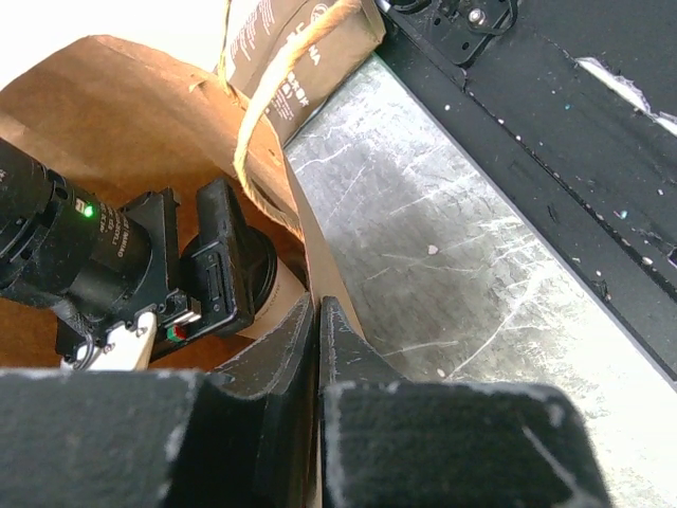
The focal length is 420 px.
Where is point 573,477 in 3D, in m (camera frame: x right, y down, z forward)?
(0.017, 0.016, 0.030)

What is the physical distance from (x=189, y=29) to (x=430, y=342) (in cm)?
53.7

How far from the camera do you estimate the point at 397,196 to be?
39.2 centimetres

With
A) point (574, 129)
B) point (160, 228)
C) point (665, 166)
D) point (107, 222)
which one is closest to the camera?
point (107, 222)

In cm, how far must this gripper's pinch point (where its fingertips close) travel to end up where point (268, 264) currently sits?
16.2

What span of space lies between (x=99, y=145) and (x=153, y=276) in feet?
0.294

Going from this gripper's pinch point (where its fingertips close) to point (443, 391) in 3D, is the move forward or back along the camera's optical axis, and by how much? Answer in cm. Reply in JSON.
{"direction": "back", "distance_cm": 11.6}

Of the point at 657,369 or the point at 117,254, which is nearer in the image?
the point at 117,254

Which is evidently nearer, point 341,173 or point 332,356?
point 332,356

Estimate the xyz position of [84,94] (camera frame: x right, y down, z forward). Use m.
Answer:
(-0.132, -0.084, 0.214)

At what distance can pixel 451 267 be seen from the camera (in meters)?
0.351

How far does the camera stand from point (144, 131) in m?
0.237

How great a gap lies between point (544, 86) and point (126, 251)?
0.296 m

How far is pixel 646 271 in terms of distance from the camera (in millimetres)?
257

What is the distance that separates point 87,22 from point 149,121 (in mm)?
419

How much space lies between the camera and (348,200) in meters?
0.435

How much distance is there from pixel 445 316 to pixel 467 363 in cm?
4.1

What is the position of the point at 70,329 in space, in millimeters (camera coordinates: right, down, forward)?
(-138, 38, 212)

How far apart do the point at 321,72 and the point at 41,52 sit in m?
0.375

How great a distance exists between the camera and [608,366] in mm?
270

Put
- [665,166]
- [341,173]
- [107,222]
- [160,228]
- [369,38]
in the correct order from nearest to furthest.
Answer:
[107,222] < [160,228] < [665,166] < [369,38] < [341,173]

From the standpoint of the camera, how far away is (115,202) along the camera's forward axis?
0.256 metres

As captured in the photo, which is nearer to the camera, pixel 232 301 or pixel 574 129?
pixel 232 301

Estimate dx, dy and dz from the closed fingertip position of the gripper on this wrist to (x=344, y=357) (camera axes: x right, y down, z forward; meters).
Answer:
(0.007, 0.004, -0.059)

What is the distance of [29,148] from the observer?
220 mm

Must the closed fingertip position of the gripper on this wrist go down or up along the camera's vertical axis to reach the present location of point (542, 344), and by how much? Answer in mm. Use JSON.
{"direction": "down", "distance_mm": 46}

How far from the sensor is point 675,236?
24.6 cm
